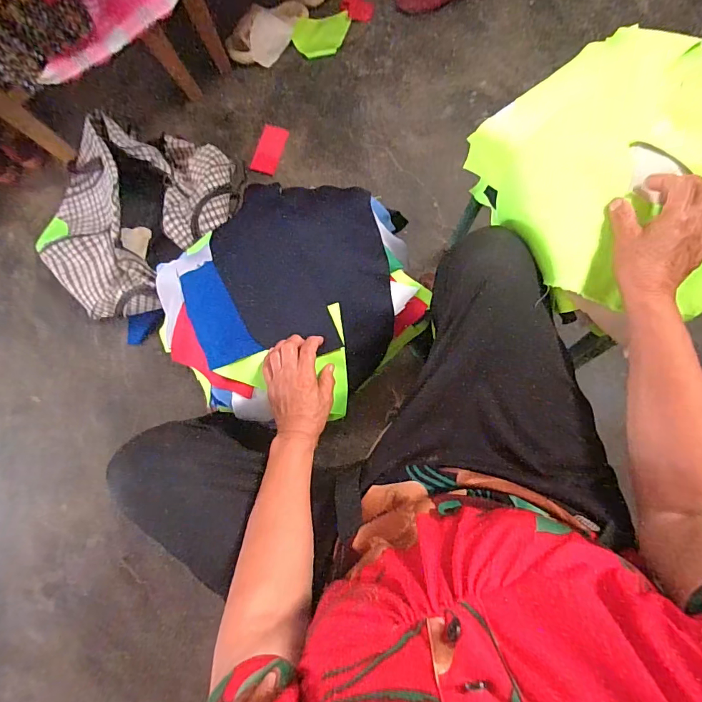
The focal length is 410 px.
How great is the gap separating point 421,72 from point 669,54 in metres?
0.680

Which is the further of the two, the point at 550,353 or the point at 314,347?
the point at 314,347

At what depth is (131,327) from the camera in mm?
944

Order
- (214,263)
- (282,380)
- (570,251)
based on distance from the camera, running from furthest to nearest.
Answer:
1. (214,263)
2. (282,380)
3. (570,251)

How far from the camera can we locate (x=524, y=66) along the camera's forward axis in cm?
96.8

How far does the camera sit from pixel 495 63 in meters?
0.983

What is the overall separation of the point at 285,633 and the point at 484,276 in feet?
1.304

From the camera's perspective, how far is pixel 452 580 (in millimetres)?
274

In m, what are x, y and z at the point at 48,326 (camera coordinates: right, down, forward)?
(-0.742, -0.060, 1.002)

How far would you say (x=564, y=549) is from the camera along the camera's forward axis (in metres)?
0.275

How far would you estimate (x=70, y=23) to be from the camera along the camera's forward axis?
0.737 meters

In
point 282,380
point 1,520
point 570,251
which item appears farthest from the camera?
point 1,520

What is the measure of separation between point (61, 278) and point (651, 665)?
1.131 meters

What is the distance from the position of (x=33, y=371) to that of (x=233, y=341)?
0.715m

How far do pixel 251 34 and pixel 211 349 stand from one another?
87.9 centimetres

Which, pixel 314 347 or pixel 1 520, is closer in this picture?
pixel 314 347

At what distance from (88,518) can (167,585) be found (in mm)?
236

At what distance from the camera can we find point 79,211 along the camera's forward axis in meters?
0.960

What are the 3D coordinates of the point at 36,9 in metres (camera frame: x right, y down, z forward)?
(-0.539, -0.584, 0.699)

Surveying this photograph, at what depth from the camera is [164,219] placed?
88.8cm

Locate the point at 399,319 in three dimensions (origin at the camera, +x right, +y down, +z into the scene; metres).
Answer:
(0.069, -0.045, 0.588)

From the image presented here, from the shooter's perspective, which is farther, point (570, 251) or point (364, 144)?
point (364, 144)

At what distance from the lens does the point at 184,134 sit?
103.4 cm
